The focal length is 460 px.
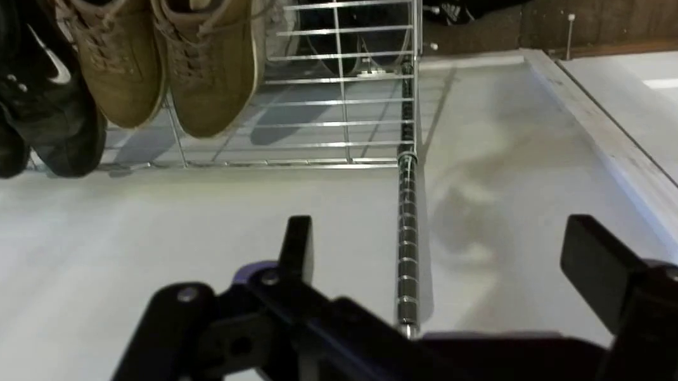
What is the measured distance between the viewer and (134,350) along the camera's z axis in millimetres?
92

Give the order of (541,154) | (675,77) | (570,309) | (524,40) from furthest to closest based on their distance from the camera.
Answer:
(524,40) → (675,77) → (541,154) → (570,309)

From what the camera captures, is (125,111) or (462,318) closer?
(462,318)

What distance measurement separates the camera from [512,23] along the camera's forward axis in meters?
1.078

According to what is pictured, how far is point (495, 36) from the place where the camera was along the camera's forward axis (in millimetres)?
1100

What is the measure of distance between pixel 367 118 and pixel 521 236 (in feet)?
1.321

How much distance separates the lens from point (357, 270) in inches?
19.80

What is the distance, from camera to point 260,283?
114mm

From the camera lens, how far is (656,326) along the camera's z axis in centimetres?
8.8

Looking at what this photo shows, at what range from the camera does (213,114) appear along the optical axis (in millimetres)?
583

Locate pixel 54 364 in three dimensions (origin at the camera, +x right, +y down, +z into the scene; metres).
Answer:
(-0.272, 0.167, 0.454)

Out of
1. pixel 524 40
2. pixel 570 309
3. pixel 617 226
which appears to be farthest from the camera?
pixel 524 40

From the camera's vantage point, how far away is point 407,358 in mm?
80

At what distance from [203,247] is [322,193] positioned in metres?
0.172

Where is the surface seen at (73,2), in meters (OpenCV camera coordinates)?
(-0.273, -0.194, 0.490)

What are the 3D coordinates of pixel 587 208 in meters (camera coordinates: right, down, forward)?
(0.308, 0.022, 0.567)

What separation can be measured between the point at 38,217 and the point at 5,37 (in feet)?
0.886

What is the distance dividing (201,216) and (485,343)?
1.934 ft

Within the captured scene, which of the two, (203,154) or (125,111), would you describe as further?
(203,154)

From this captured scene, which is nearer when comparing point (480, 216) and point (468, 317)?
point (468, 317)

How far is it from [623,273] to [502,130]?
68.2cm

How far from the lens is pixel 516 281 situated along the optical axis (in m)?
0.467

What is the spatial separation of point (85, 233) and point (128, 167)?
0.516ft
